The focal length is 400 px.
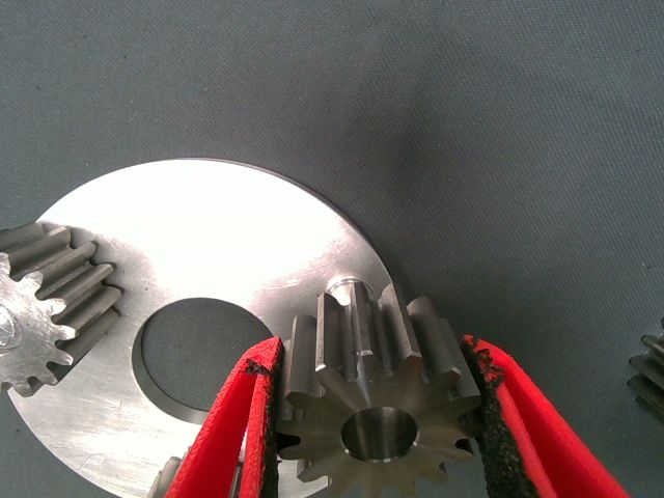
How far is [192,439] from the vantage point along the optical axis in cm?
14.8

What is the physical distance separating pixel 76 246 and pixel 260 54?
82 mm

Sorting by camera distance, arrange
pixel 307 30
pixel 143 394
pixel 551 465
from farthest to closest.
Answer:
pixel 143 394
pixel 307 30
pixel 551 465

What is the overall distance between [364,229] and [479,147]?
46 millimetres

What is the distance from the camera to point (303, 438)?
0.078m

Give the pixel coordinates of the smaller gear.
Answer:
(378, 410)

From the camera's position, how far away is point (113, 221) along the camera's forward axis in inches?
4.77

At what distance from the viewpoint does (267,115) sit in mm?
121

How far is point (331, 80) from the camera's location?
0.119 meters

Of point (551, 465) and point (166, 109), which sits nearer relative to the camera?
point (551, 465)

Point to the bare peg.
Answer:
(349, 286)

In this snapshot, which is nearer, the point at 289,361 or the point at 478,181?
the point at 289,361

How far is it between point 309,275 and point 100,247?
0.066 meters

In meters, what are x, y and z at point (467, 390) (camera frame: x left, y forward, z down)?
(-0.025, 0.075, 0.028)

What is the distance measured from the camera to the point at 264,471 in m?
0.063

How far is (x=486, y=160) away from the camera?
0.130 m

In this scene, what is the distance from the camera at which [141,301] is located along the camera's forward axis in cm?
12.9

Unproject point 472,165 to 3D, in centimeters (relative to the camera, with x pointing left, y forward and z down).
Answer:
(-4.4, 13.0, -2.6)
